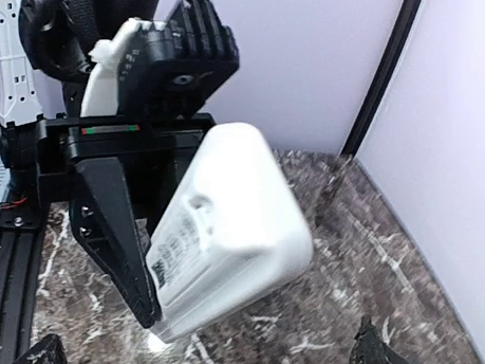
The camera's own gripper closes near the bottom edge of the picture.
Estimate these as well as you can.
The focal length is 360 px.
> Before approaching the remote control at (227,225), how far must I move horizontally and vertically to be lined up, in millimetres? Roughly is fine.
Right: 5 millimeters, up: 35 millimeters.
